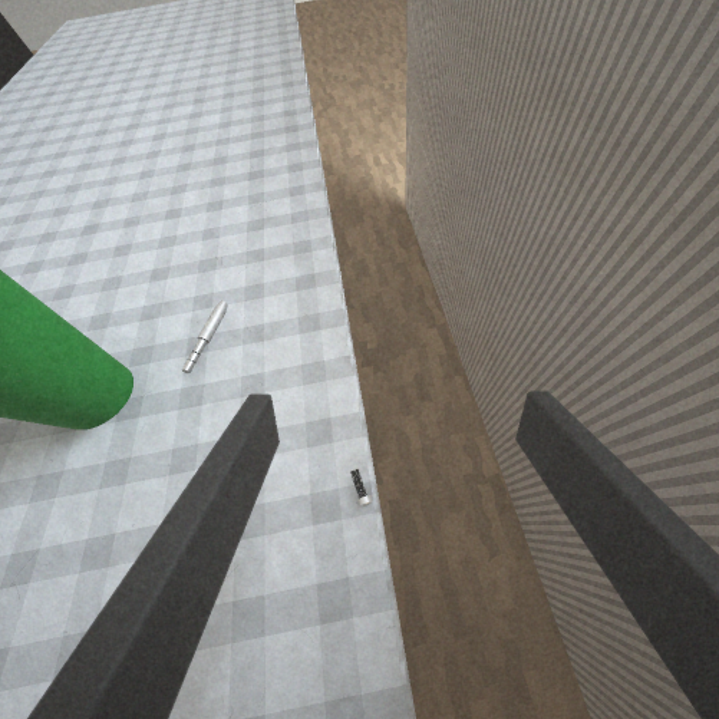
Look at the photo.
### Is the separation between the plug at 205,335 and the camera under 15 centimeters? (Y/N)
N

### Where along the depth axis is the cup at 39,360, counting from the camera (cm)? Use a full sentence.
In this image, the depth of the cup at 39,360 is roughly 18.1 centimeters.

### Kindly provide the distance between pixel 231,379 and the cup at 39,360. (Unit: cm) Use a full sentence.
The direct distance between pixel 231,379 and the cup at 39,360 works out to 10.2 centimeters.

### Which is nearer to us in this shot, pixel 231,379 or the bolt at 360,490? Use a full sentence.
Measured from the camera, the closer of pixel 231,379 and the bolt at 360,490 is the bolt at 360,490.

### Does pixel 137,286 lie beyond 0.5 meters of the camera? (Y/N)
N

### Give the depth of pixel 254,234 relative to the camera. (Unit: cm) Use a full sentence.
The estimated depth of pixel 254,234 from the camera is 32.4 centimeters.

